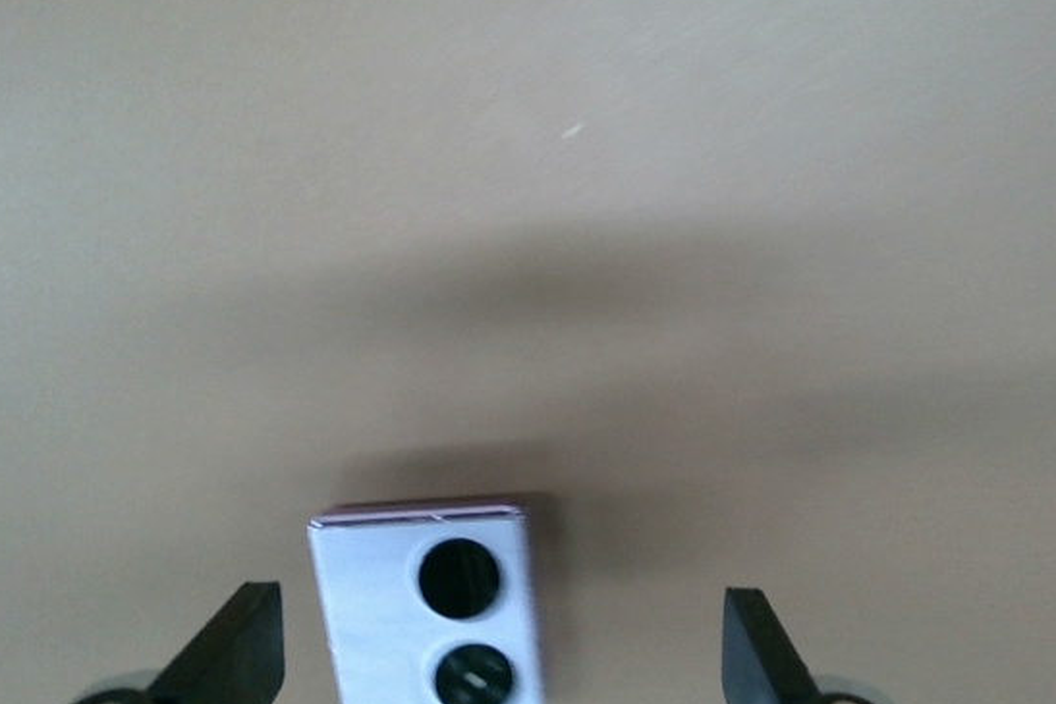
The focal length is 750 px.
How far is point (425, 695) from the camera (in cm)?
26.8
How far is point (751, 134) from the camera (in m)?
0.235
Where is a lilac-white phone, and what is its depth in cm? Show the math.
Location: (429, 614)
Endpoints: (327, 630), (534, 609)
Size in pixels = sqrt((534 - 327)**2 + (630 - 609)**2) = 208 px
Actual size ~ 7.5 cm
Depth = focal length * actual size / size in pixels = 750 * 7.5 / 208 = 27.0 cm
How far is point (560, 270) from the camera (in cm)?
24.9
